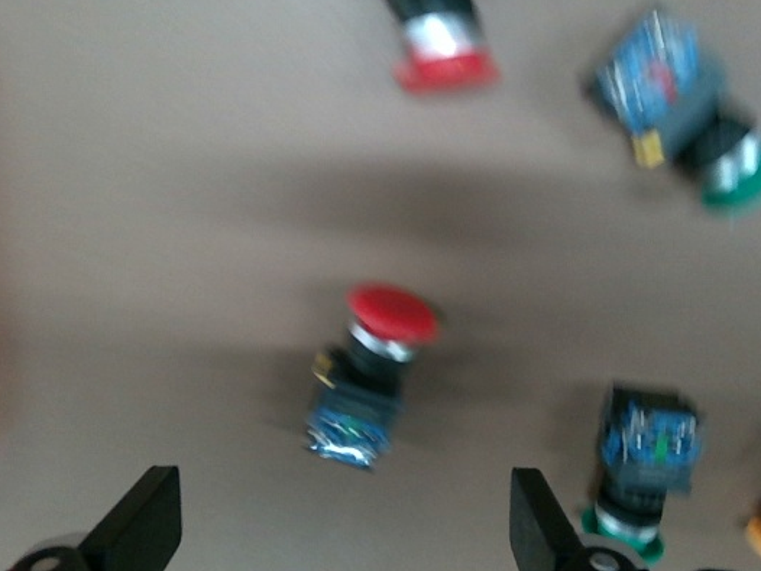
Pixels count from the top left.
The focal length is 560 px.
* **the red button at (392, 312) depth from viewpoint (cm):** 24.3
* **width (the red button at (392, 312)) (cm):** 3.9
